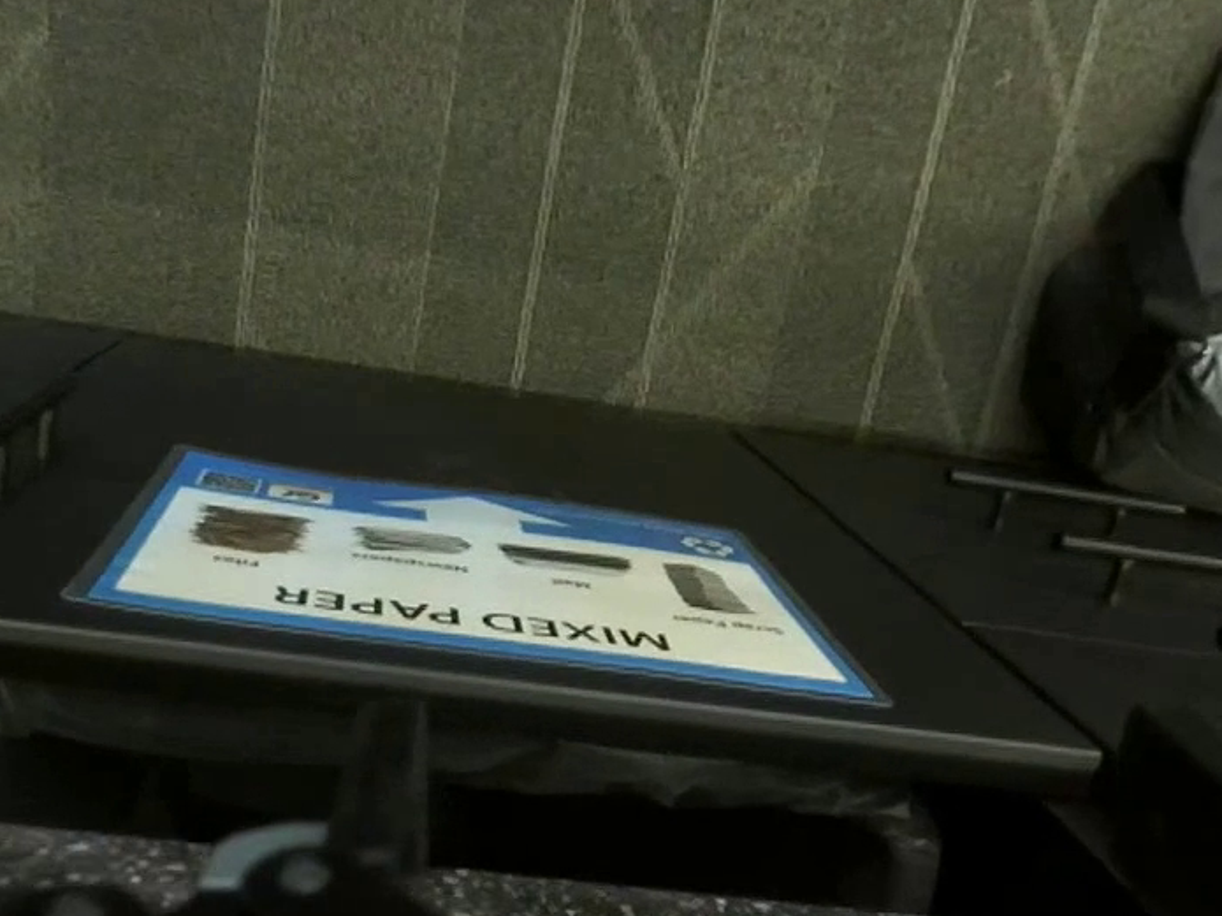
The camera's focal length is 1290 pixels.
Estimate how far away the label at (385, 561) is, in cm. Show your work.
True span ~ 28.6 cm
Endpoints: (121, 524), (811, 621)
Span in the image = sqrt((811 - 121)**2 + (621 - 524)**2) = 697 px
Distance = focal length * true span / span in the image = 1290 * 28.6 / 697 = 52.9 cm
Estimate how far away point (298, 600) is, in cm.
46.7
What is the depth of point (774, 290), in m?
1.07
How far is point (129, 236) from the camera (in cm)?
100.3
